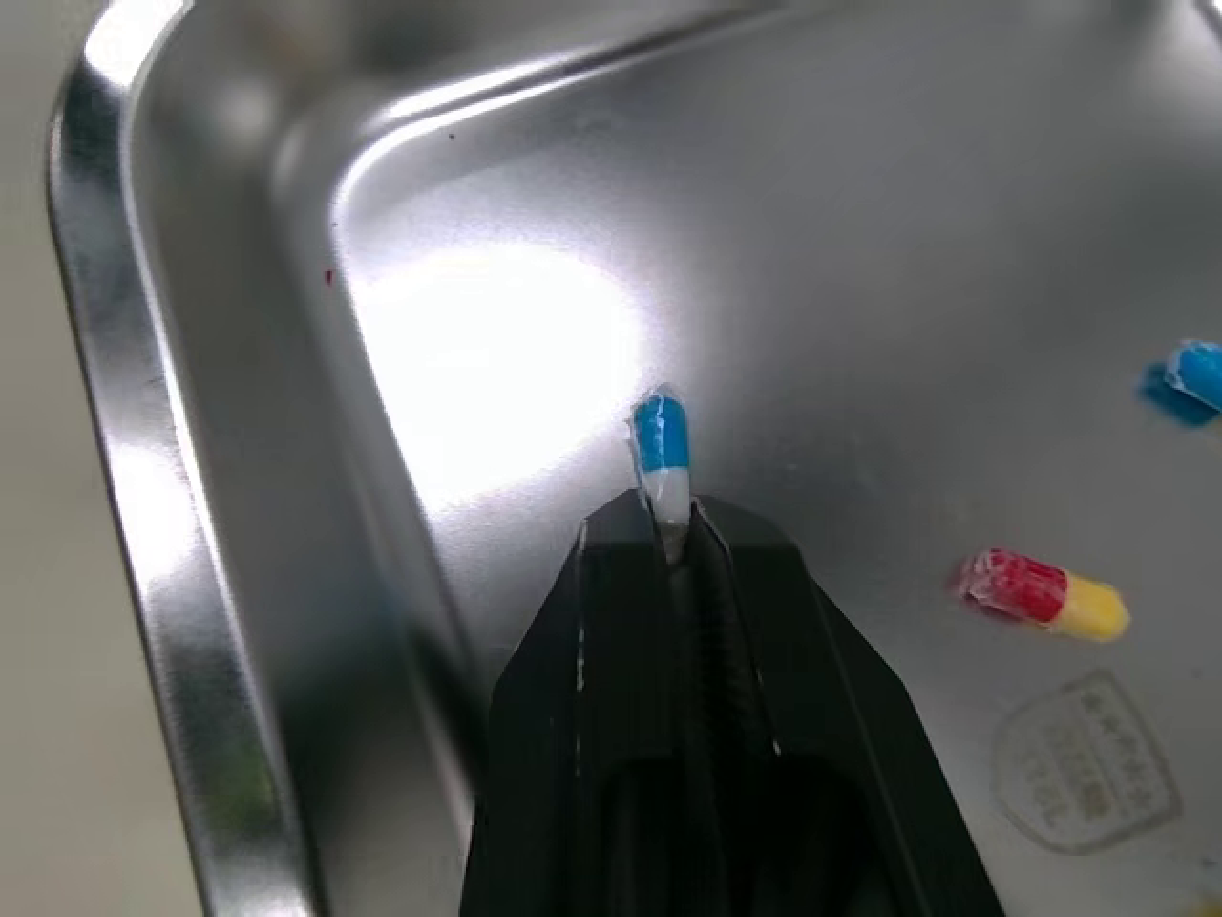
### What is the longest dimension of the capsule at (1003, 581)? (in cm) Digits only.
2.3

